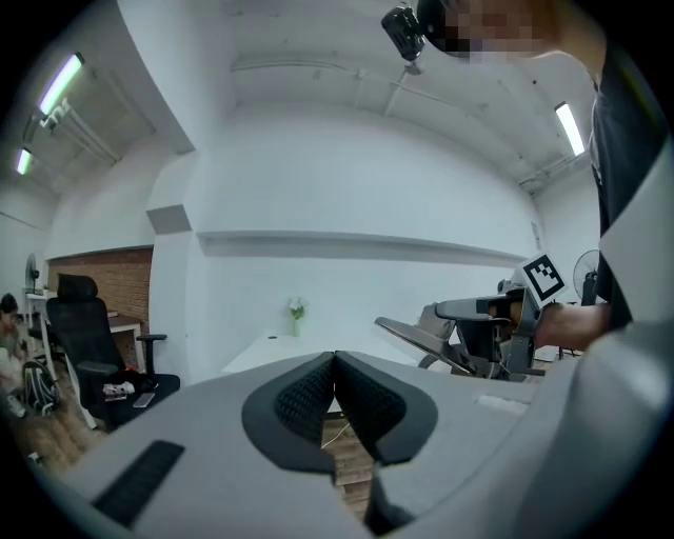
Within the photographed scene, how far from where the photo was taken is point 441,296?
4.499 ft

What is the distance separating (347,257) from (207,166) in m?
1.407

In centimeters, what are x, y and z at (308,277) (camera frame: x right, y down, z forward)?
(-21.3, 5.4, 120.2)

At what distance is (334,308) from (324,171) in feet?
3.625

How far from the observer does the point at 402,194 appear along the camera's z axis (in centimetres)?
124.3

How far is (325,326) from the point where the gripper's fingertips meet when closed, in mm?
1135

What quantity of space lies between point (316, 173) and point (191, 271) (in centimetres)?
120.7

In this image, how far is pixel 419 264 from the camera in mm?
1369

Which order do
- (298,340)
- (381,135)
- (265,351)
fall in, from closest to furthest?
1. (265,351)
2. (298,340)
3. (381,135)

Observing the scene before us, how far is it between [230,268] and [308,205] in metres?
0.776

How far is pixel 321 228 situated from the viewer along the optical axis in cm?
109.8

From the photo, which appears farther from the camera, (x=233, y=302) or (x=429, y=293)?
(x=429, y=293)

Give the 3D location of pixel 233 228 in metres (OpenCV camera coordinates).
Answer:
(-0.732, -0.296, 1.003)

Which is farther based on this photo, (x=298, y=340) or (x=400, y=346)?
(x=400, y=346)

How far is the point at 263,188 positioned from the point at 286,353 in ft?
3.742

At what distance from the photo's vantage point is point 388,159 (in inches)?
50.21

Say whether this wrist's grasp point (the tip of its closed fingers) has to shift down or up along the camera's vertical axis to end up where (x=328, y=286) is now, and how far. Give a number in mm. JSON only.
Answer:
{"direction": "down", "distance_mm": 74}

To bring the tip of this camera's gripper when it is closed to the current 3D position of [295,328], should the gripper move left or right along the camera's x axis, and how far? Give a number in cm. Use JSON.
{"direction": "left", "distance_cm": 29.2}

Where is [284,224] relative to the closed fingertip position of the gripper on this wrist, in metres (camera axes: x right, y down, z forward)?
(-0.365, -0.373, 0.953)

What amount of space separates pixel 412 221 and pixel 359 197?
18.99 inches

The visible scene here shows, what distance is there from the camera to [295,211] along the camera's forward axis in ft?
3.562

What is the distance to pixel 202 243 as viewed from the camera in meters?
1.036

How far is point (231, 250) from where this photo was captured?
1131 mm

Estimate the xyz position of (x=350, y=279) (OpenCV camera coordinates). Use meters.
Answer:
(0.113, 0.073, 1.250)

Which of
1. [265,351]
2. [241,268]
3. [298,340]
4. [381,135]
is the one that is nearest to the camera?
[265,351]

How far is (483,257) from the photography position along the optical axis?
5.075ft

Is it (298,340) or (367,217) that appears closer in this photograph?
(298,340)
